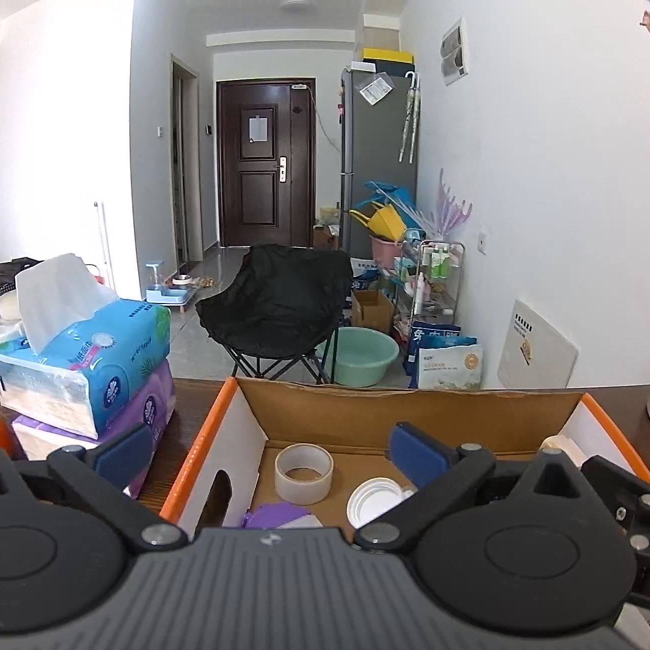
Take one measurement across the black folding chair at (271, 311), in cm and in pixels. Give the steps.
Physical size ≈ 54.3 cm
Edge pixels: (196, 303), (341, 319)
Size in pixels = sqrt((341 - 196)^2 + (319 - 303)^2) = 146 px
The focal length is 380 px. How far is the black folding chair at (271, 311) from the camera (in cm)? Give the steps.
Depth = focal length * physical size / size in pixels = 380 * 54.3 / 146 = 141.3 cm
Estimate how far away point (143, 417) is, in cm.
28.4
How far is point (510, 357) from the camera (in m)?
1.16
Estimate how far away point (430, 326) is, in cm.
169.4
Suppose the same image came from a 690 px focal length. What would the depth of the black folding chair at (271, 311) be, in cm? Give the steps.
Depth = focal length * physical size / size in pixels = 690 * 54.3 / 146 = 256.6 cm
